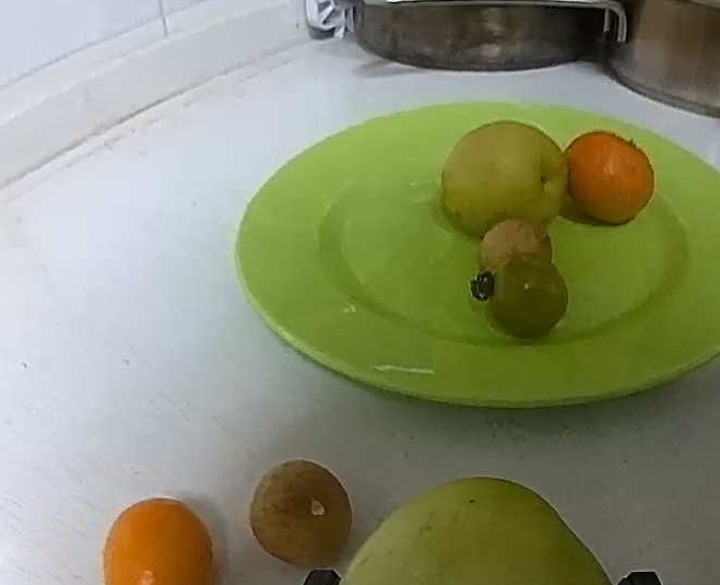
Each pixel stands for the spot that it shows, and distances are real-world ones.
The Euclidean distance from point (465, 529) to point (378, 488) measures 11 cm.
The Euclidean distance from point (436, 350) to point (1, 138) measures 36 cm.
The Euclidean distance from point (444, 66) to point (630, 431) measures 34 cm.
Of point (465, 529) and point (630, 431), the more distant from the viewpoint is point (630, 431).
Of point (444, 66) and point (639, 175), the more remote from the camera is point (444, 66).
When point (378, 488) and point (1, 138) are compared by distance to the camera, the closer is point (378, 488).
